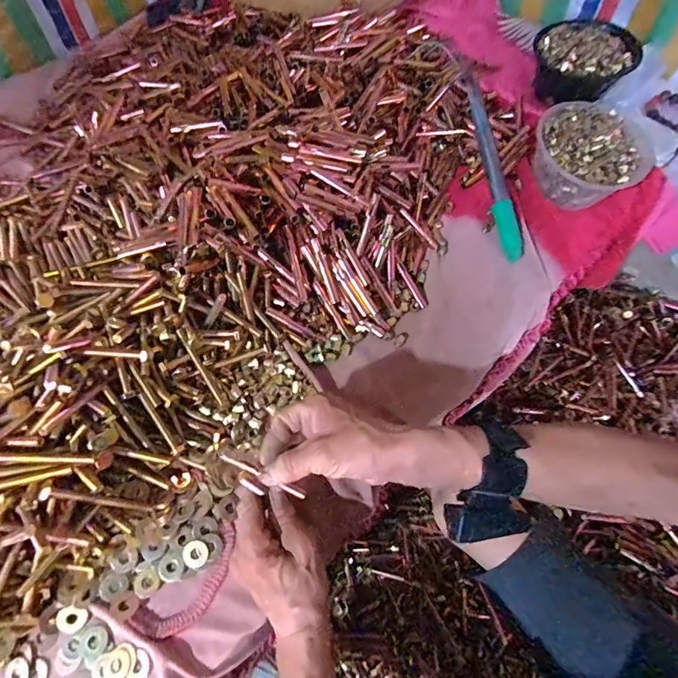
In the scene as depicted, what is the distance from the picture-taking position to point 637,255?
0.976 meters

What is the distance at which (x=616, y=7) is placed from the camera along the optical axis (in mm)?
711

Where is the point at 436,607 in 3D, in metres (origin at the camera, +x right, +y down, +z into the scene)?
(0.163, 0.450, 0.724)

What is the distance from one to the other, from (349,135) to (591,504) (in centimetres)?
49.4

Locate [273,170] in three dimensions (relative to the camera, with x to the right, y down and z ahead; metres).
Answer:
(-0.083, -0.214, 0.521)

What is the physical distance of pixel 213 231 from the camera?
1.590 ft

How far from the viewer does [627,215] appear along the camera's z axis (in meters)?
0.832

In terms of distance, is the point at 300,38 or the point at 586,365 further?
the point at 586,365

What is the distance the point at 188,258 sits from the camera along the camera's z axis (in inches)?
19.04

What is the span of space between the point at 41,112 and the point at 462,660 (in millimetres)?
1171

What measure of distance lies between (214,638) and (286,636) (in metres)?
0.081

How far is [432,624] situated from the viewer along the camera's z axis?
0.719 meters

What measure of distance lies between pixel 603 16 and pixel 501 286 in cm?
55.4

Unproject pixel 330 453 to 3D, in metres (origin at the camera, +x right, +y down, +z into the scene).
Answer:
(-0.008, 0.094, 0.351)

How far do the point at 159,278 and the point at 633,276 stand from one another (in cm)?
110.9

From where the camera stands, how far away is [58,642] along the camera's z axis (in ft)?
1.291

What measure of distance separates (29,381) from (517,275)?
24.20 inches

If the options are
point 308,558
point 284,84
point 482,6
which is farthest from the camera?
point 482,6

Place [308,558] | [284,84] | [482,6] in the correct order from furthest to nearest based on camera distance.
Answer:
[482,6] → [284,84] → [308,558]

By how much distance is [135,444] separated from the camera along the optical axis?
0.440 m

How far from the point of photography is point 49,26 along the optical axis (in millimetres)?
776

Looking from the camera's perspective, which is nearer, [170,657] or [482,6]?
[170,657]
